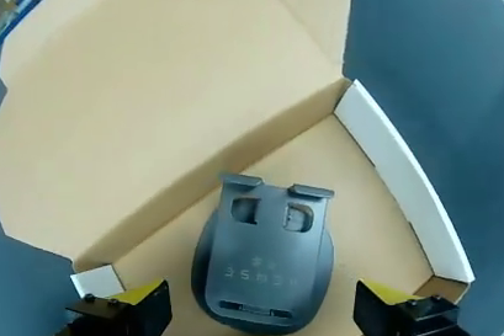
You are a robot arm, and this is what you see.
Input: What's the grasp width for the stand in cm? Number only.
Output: 8.7
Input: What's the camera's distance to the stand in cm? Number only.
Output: 14.5
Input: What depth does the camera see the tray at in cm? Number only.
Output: 15.3
